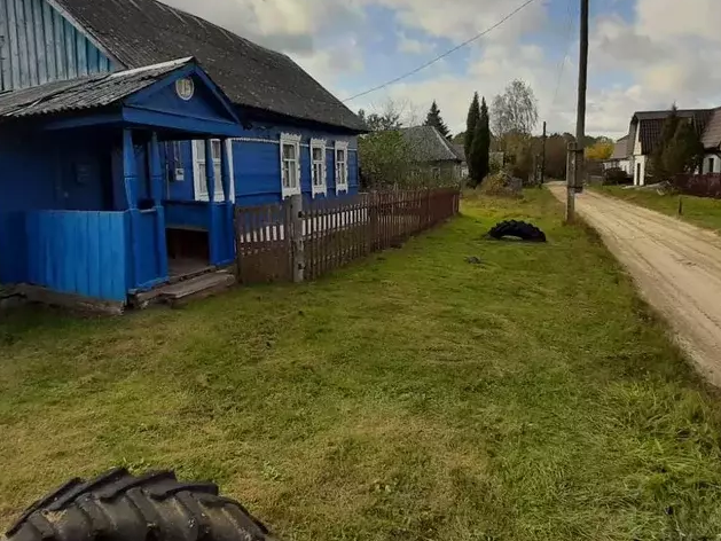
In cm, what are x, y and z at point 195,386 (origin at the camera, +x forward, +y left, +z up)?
(453, 147, -100)

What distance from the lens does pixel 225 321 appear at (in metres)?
6.34

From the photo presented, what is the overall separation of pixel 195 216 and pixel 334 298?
4.14 meters

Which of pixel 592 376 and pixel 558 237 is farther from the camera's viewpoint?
pixel 558 237

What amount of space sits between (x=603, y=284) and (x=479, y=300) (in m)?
2.47

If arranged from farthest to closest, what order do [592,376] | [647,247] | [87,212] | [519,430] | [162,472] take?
[647,247] > [87,212] > [592,376] > [519,430] > [162,472]

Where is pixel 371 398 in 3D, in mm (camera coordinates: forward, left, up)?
(4336, -84, -1030)

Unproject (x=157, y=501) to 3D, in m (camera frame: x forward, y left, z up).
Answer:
(2.31, 0.89, -0.99)

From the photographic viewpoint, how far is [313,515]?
2.89 meters

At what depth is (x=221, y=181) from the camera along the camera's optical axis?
33.1 feet

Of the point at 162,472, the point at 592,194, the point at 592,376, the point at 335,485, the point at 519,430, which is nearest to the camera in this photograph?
the point at 162,472

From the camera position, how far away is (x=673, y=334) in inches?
244

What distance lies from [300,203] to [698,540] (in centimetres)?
651

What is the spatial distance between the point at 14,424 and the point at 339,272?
605 cm

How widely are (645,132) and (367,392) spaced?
1874 inches

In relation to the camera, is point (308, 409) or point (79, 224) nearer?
point (308, 409)

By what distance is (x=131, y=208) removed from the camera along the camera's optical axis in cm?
644

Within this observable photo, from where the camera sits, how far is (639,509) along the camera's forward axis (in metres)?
3.06

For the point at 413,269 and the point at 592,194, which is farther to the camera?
the point at 592,194

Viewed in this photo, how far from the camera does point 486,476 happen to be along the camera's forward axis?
3298 mm

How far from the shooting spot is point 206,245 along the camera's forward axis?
992 centimetres

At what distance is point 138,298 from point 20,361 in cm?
177

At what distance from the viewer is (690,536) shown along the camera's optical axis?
2851 millimetres
